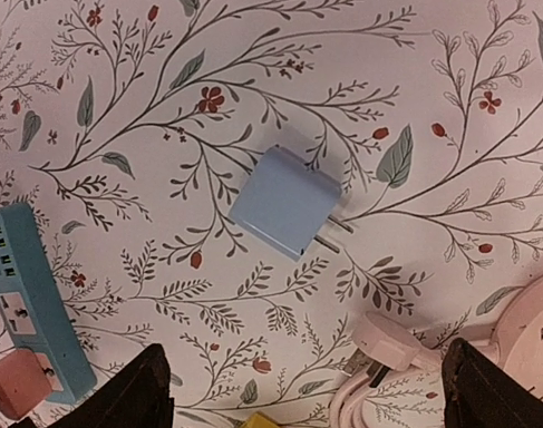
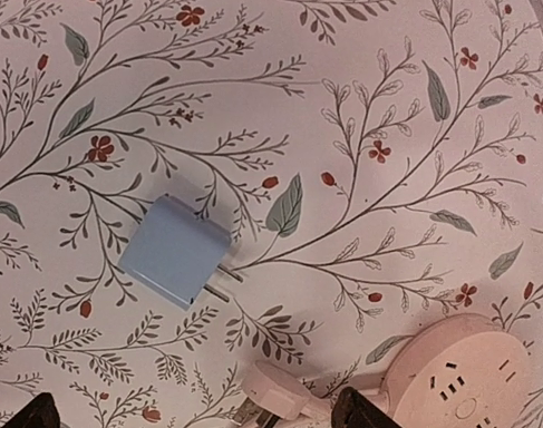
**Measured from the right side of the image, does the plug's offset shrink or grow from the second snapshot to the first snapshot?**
Shrink

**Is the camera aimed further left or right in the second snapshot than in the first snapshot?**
Right

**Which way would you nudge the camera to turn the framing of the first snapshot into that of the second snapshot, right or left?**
Right

